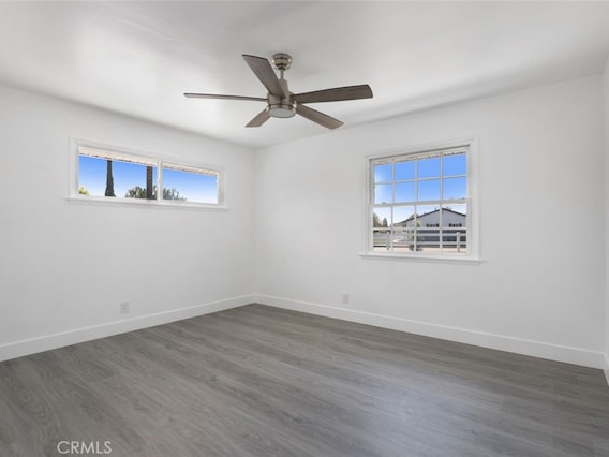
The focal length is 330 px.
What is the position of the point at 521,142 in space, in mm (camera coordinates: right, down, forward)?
(2185, -868, 3277)

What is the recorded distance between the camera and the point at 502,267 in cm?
338

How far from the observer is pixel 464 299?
360 centimetres

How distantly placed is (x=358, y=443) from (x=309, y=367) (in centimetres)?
111

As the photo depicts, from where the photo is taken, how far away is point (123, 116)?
410cm

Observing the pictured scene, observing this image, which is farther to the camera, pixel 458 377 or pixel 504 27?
pixel 458 377

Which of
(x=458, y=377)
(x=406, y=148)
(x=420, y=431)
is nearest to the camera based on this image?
(x=420, y=431)

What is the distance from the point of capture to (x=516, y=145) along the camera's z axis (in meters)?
3.31

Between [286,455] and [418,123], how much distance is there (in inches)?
142

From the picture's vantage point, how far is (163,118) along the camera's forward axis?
13.8ft

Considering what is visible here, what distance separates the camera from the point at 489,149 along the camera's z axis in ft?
11.4

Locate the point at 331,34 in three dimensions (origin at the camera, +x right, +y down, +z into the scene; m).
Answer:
(0.20, -1.42, 2.43)

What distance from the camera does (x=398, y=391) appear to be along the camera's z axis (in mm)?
2562

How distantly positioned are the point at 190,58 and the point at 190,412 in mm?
2729

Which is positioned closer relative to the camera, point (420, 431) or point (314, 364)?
point (420, 431)

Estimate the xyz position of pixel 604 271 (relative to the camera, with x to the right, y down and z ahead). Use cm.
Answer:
(266, 39, 288)

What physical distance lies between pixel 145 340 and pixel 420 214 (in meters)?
3.55

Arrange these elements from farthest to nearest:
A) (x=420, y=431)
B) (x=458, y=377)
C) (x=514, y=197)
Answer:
(x=514, y=197) > (x=458, y=377) > (x=420, y=431)

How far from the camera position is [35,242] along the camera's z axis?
11.3 ft

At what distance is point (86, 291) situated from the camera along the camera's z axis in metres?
3.79

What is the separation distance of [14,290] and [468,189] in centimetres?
482

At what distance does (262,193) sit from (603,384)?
476 cm
